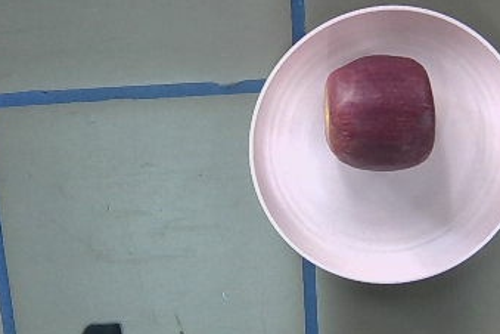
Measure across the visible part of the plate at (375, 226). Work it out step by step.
Actual size ≈ 19.7 cm
Opposite edges: (390, 6), (390, 283)
Apparent size = 283 - 6 = 277 px
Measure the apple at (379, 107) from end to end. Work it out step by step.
Actual size ≈ 7.4 cm
Opposite edges: (379, 55), (379, 170)
Apparent size = 170 - 55 = 115 px
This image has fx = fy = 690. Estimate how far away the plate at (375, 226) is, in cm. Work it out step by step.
Distance from the camera = focal length × actual size / apparent size = 690 × 19.7 / 277 = 49.1 cm
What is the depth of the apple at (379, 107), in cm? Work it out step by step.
Distance from the camera = focal length × actual size / apparent size = 690 × 7.4 / 115 = 44.4 cm
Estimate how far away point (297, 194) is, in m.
0.51
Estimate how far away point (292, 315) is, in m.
0.54
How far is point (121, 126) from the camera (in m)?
0.52
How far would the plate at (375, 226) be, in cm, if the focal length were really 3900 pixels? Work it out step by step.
Distance from the camera = focal length × actual size / apparent size = 3900 × 19.7 / 277 = 277.4 cm
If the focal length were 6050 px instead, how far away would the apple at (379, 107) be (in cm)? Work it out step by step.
Distance from the camera = focal length × actual size / apparent size = 6050 × 7.4 / 115 = 389.3 cm
